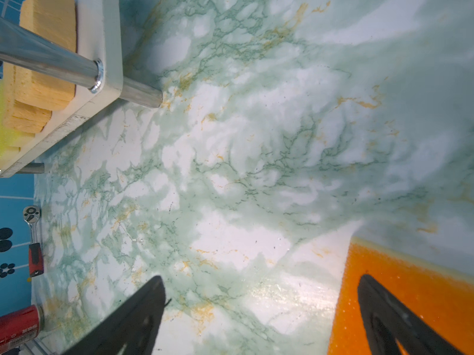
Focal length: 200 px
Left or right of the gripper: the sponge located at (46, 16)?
left
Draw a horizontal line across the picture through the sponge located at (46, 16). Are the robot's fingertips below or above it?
below
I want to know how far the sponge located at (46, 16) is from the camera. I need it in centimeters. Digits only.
20.2
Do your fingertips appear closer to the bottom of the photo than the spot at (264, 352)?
no
